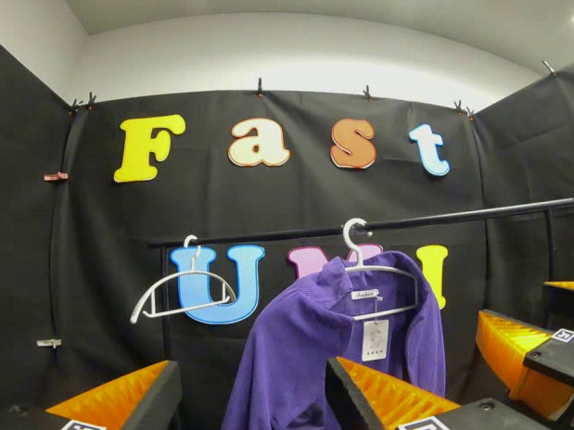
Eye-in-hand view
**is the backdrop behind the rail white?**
no, the backdrop is black.

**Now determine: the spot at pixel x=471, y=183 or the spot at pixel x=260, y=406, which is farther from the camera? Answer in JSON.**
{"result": "spot at pixel x=471, y=183"}

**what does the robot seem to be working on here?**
it seems to be hanging clothes on a rack.

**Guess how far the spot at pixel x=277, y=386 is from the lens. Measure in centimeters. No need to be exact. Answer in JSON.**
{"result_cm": 41}

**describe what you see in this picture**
a purple garment and a bare white hanger hang from a dark rail in front of a black backdrop with colorful letters, with orange gripper fingers in the foreground.

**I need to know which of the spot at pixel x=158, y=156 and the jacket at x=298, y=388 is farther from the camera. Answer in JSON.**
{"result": "spot at pixel x=158, y=156"}

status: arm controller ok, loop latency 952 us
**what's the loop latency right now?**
952 us

